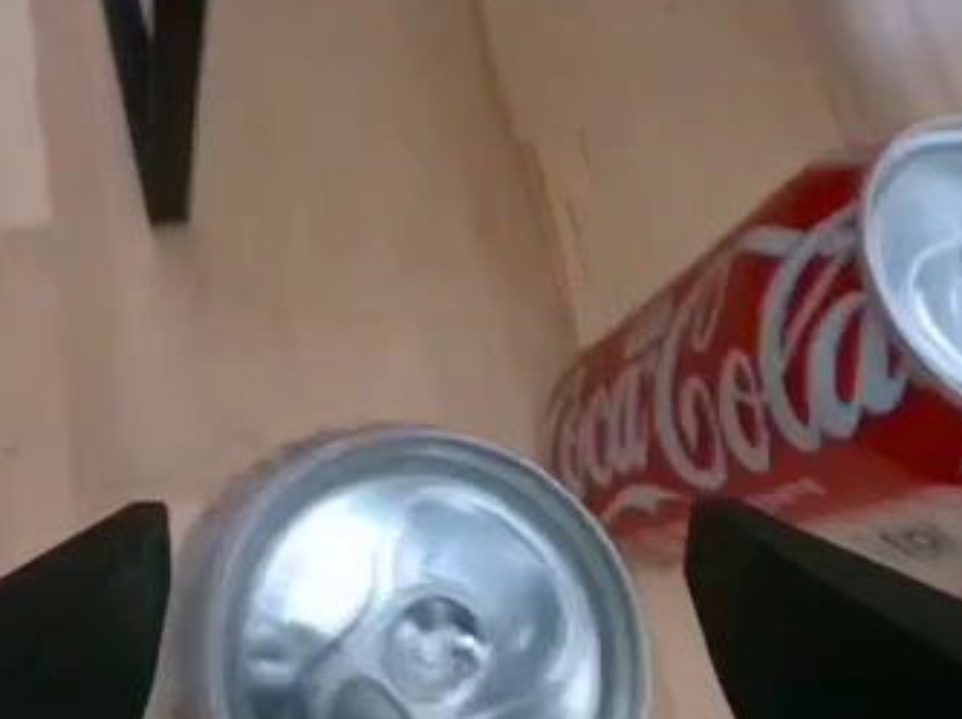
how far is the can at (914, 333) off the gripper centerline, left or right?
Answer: 7.4 centimetres right.
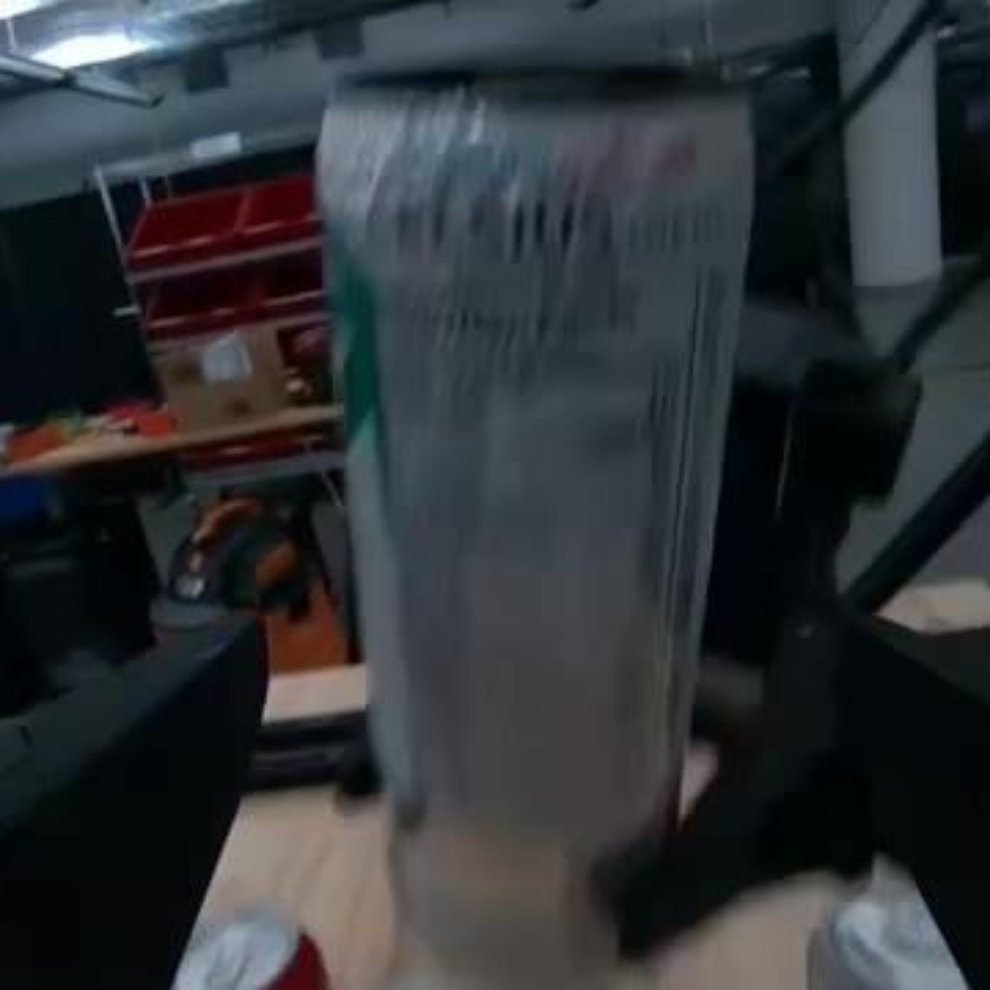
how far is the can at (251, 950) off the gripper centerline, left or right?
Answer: 10.1 centimetres left.
